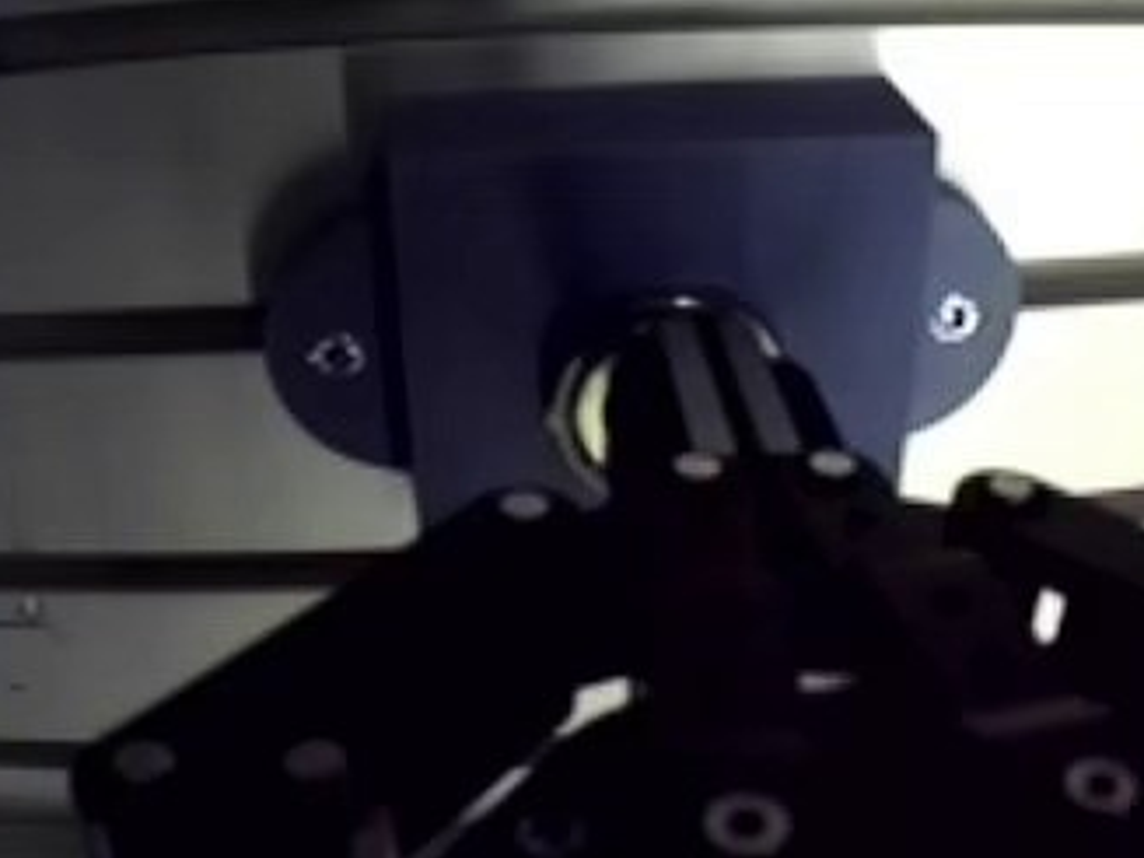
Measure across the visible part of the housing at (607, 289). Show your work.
True size ≈ 11.5 cm
Edge pixels: (267, 325), (1001, 248)
Size in pixels = √((1001 - 267)² + (325 - 248)²) = 738 px
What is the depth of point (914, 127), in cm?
17.5
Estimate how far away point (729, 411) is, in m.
0.152
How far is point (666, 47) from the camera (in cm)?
19.4
